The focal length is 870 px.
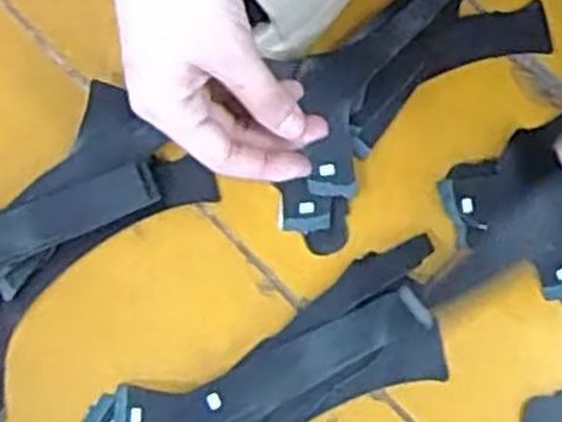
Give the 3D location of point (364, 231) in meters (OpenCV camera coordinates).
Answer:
(0.048, 0.012, 0.495)

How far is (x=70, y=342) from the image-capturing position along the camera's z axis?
0.520m

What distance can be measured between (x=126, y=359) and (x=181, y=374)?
0.108 feet

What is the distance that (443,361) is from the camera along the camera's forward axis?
47.9 cm

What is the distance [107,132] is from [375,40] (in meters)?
0.165

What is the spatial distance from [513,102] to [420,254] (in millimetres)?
107

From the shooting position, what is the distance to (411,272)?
48.8 cm

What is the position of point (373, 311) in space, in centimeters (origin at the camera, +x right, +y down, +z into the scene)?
(5.1, 5.5, 48.1)

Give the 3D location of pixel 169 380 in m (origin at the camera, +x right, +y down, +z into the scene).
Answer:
(-0.060, 0.094, 0.507)

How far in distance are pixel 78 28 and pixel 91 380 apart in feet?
0.686

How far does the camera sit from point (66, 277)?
0.524 metres

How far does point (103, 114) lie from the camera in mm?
529

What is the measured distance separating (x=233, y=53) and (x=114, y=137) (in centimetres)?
16.9

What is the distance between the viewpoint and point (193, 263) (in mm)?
515

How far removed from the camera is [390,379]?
48.3 cm

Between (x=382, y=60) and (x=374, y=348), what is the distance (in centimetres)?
16.7

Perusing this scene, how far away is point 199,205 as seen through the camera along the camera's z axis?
0.517 meters

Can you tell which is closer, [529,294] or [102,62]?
[529,294]

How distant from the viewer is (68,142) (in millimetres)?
534
